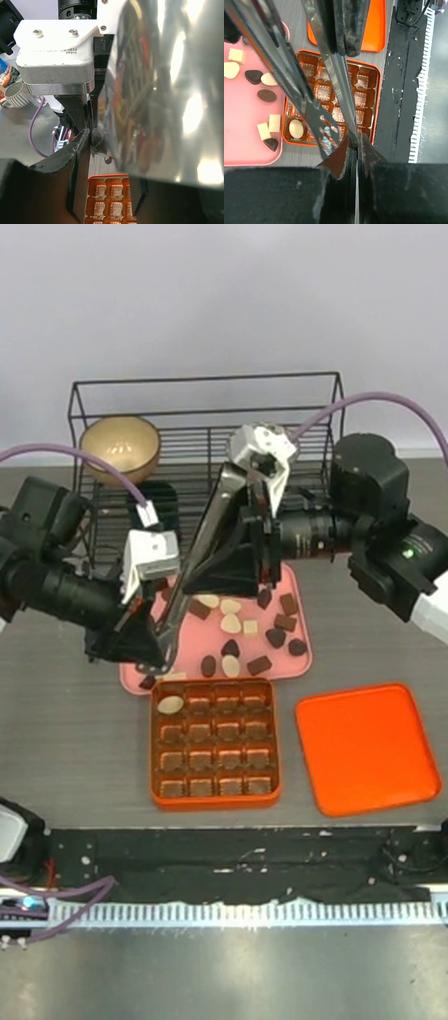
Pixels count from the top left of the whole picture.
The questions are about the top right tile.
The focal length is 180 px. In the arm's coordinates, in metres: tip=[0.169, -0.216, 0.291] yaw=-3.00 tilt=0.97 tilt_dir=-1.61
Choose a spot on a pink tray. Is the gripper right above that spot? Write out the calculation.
Pink tray: pixel (238, 140)
Spot straight below the gripper: (325, 129)
Error right in the image ≈ -0.173 m
Error up in the image ≈ -0.022 m
Image right, in the arm's axes = (cos(yaw), sin(yaw)) = (cos(-3.00), sin(-3.00)) = (-0.990, -0.141)
Image up, in the arm's axes = (-sin(yaw), cos(yaw)) = (0.141, -0.990)
Move = error right × image right + error up × image up = -0.173 × (-0.990, -0.141) + (-0.022) × (0.141, -0.990) = (0.168, 0.046) m
Target = tip + move = (0.169, -0.216) + (0.168, 0.046) = (0.337, -0.170) m
Length of the move = √(0.168² + 0.046²) = 0.174 m
Lined up (within 0.02 m)? 0.174 ≥ 0.02, so no
